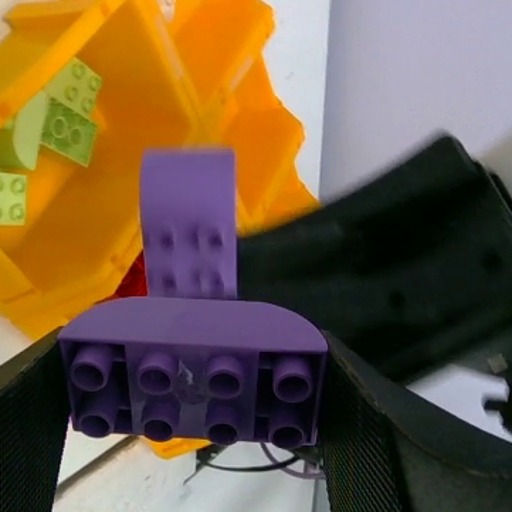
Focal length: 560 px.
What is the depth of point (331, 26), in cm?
78.9
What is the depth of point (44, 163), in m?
0.376
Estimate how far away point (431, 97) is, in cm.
74.9
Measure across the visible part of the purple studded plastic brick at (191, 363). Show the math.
True size ≈ 3.4 cm
Opposite edges: (187, 436), (195, 299)
Apparent size = √((195 − 187)² + (436 − 299)²) = 137 px
